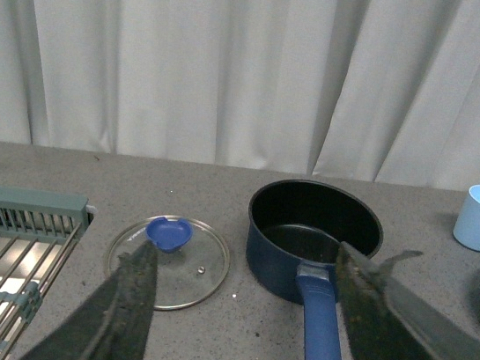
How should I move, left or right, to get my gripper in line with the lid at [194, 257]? Left.
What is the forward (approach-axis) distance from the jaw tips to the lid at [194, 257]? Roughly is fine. ~31 centimetres.
